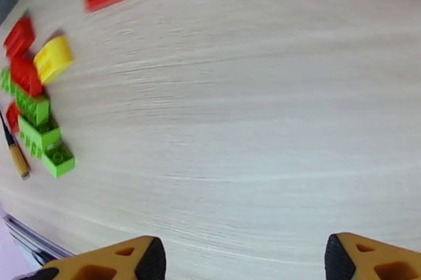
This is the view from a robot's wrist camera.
My fingers vs the loose legos located at column 37, row 122: how far apart, left to right (centimetres)?
24.6 centimetres to the left.

Tell me whether the jaws would still fall short of the loose legos located at column 37, row 122 once pushed 12 centimetres along their axis. Return a boolean.
True

